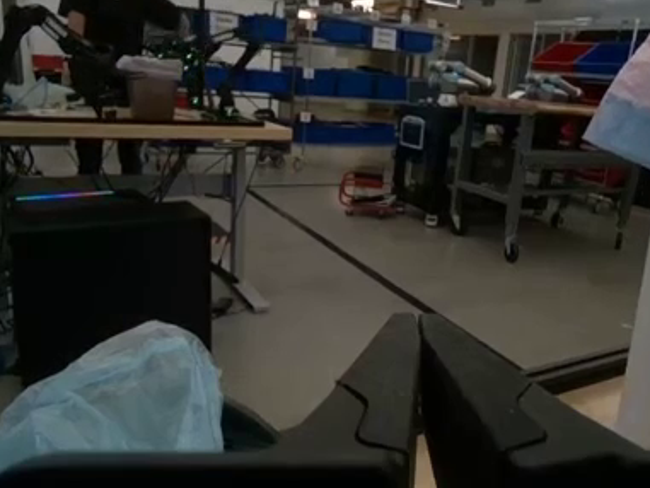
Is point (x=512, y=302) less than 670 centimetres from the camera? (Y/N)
Y

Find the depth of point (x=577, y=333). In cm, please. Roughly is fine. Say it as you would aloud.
two hundred fifty-two centimetres

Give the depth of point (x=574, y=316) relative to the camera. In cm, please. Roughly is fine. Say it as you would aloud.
two hundred sixty-eight centimetres

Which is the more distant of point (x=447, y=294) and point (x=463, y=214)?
point (x=463, y=214)

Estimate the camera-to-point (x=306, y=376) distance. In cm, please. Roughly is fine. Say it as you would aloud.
two hundred seven centimetres

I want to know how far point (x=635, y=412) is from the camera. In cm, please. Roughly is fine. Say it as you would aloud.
twenty-nine centimetres

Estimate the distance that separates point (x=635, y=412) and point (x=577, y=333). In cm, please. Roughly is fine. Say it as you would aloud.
two hundred forty-eight centimetres

